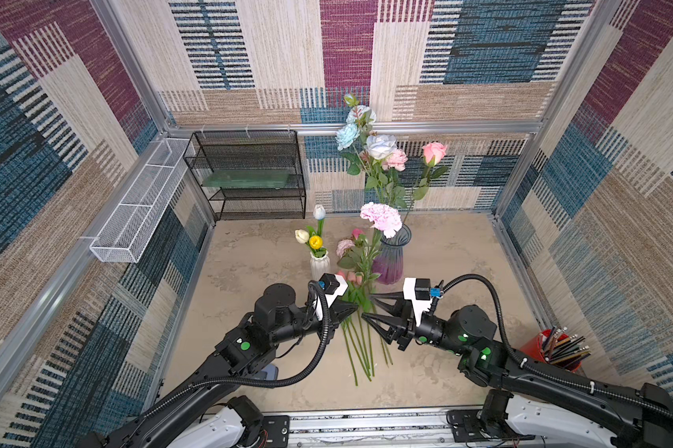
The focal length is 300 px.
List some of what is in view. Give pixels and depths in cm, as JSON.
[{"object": "yellow tulip", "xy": [316, 242], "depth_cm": 73.7}, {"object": "black mesh shelf rack", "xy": [240, 173], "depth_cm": 108.8}, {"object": "green pad on shelf", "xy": [218, 178], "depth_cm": 100.1}, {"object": "pale white tulip back", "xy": [319, 212], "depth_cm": 81.4}]
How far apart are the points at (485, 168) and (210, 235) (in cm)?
111.2
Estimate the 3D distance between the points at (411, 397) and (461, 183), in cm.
80.0
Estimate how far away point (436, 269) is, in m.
1.059
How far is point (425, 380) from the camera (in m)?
0.829
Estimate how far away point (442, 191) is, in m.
1.202
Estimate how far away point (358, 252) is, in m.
1.038
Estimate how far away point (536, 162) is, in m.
1.030
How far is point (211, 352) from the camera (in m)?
0.510
